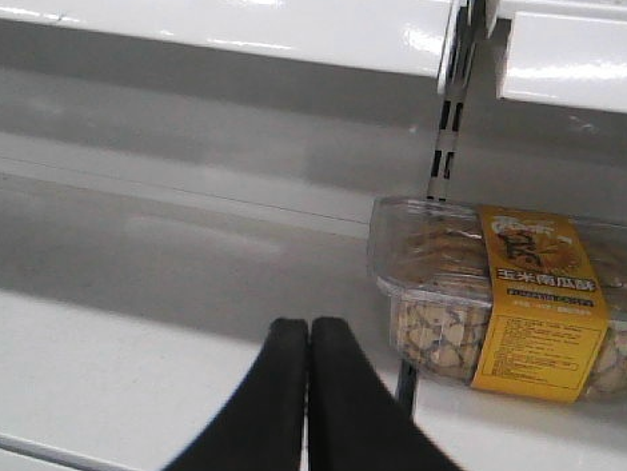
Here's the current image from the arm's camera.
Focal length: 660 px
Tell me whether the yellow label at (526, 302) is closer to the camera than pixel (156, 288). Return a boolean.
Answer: True
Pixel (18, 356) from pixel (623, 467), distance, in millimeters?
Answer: Approx. 429 mm.
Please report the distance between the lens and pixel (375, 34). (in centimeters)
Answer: Approx. 25 cm.
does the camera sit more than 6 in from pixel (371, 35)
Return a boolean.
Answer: True
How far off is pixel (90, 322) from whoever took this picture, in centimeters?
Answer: Approx. 54 cm.
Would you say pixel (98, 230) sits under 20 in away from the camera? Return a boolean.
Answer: False
